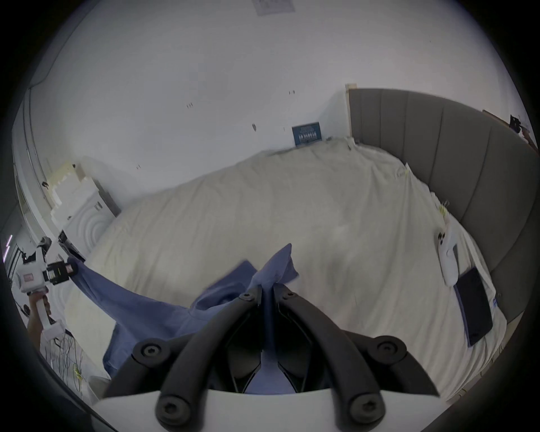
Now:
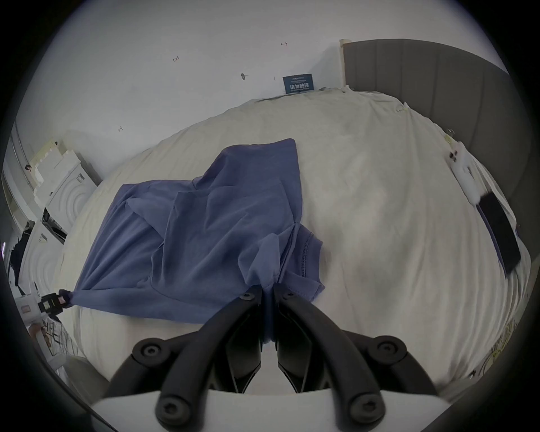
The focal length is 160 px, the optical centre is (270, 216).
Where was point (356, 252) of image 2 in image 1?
hidden
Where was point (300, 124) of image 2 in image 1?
[305, 204]
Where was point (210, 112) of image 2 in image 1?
[224, 160]
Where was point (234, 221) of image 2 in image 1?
hidden
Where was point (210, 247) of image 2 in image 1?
hidden
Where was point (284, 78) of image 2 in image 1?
[293, 129]
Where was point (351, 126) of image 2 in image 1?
[350, 210]
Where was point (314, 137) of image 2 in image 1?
[316, 226]
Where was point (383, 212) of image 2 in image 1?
[355, 307]
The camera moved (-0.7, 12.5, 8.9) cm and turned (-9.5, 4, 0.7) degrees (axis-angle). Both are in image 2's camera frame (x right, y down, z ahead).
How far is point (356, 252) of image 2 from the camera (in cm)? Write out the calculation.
Match in image 1: hidden, so can't triangulate
Depth by eye ≈ 15.4 cm
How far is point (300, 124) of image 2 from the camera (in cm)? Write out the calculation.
Match in image 1: (305, 204)
Lens distortion: too large to triangulate
Depth by eye ≈ 36.1 cm
